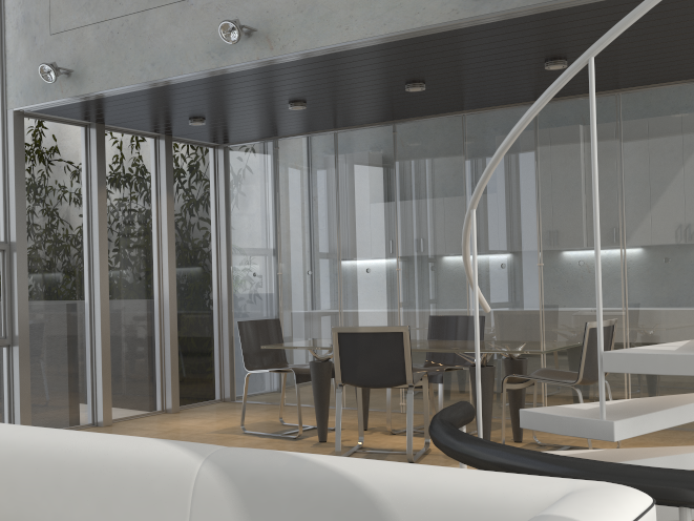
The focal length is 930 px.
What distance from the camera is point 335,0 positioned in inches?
229

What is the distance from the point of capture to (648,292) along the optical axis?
7.57 metres

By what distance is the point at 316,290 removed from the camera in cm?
915

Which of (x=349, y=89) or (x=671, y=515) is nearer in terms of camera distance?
(x=671, y=515)

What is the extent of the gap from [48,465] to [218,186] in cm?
680

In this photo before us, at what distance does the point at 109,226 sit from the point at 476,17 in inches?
171

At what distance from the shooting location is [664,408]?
3.01 metres

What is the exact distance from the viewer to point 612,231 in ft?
25.3

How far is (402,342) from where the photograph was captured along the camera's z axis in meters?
6.26

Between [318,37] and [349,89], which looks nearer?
[318,37]

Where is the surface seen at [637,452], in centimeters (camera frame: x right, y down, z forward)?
(101, 67, 334)

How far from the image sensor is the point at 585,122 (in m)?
7.82

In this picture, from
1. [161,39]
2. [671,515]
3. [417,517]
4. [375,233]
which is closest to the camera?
[417,517]

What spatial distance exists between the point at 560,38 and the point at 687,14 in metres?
0.74

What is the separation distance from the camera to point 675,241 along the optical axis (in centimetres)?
744

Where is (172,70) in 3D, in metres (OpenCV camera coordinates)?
(-1.23, -1.33, 6.49)

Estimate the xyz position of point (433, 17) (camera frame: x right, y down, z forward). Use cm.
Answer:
(49, -141, 547)

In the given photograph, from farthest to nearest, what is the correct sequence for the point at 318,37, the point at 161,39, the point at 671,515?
1. the point at 161,39
2. the point at 318,37
3. the point at 671,515

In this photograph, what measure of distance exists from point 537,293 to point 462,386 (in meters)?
1.09

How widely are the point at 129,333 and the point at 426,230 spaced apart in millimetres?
2909

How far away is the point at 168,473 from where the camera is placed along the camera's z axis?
112 inches

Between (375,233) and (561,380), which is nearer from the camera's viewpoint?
(561,380)

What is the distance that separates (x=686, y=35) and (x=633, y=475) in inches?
163
